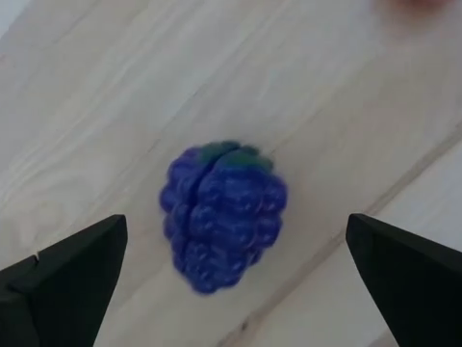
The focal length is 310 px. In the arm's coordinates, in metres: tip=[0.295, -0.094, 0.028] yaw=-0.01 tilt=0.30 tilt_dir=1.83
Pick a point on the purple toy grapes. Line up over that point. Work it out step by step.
Purple toy grapes: at (223, 228)
Going straight down, the gripper lands at: (240, 230)
Error right in the picture ≈ -0.006 m
Error up in the picture ≈ 0.001 m
Picture right, in the arm's axes = (cos(yaw), sin(yaw)) = (cos(-0.01), sin(-0.01)) = (1.000, -0.010)
Picture up, in the arm's axes = (-sin(yaw), cos(yaw)) = (0.010, 1.000)
Move = error right × picture right + error up × picture up = -0.006 × (1.000, -0.010) + 0.001 × (0.010, 1.000) = (-0.006, 0.001) m
Target = tip + move = (0.295, -0.094) + (-0.006, 0.001) = (0.289, -0.093) m
Length of the move = √((-0.006)² + 0.001²) = 0.006 m
Lined up to begin with (within 0.02 m)? 0.006 < 0.02, so yes
